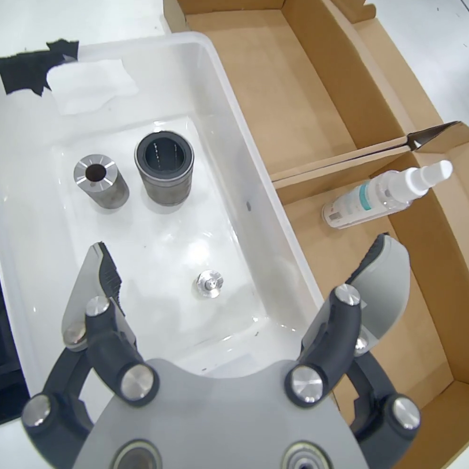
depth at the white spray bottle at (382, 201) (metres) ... 0.206
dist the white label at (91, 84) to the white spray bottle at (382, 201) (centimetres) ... 29.4
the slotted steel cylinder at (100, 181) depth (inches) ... 7.9
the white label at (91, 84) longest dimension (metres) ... 0.071
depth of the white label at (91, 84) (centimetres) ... 20.2
